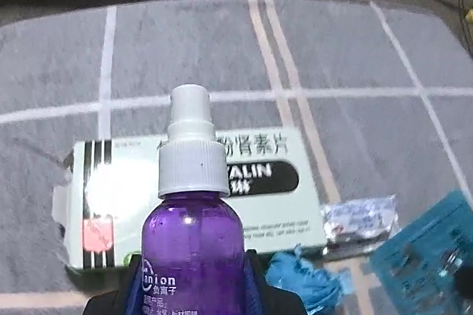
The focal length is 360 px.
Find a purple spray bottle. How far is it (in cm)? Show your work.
Pixel: (194, 239)
Edges: (142, 280), (242, 278)
Size in the image = √((242 − 142)² + (280 − 278)²) = 100 px
Actual size ≈ 2.9 cm
Distance = focal length × actual size / size in the image = 360 × 2.9 / 100 = 10.4 cm
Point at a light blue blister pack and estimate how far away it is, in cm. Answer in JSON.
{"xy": [415, 266], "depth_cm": 15.5}
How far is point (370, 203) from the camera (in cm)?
19.6
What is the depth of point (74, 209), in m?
0.170
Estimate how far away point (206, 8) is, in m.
0.272
